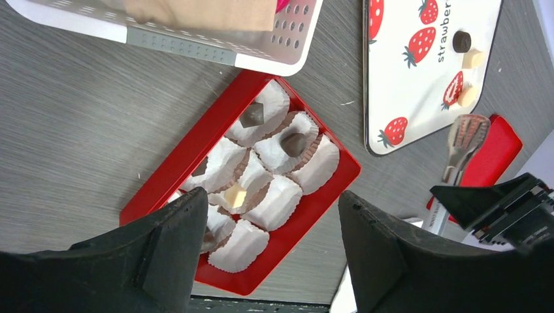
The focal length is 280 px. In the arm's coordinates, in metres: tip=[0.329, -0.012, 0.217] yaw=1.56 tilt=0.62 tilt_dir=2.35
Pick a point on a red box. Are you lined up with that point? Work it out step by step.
Red box: pixel (190, 146)
Spot straight below the gripper: (192, 104)
Gap right in the image ≈ -0.013 m
Gap up in the image ≈ -0.038 m
Image right, in the arm's axes = (cos(yaw), sin(yaw)) = (cos(1.56), sin(1.56)) = (0.011, 1.000)
Image up, in the arm's axes = (-sin(yaw), cos(yaw)) = (-1.000, 0.011)
Move = gap right * image right + gap up * image up = -0.013 * (0.011, 1.000) + (-0.038) * (-1.000, 0.011) = (0.038, -0.013) m
Goal = tip + move = (0.329, -0.012) + (0.038, -0.013) = (0.367, -0.025) m
Length of the move = sqrt(0.038^2 + (-0.013)^2) = 0.040 m
Lined up (within 0.02 m)? 0.040 >= 0.02, so no
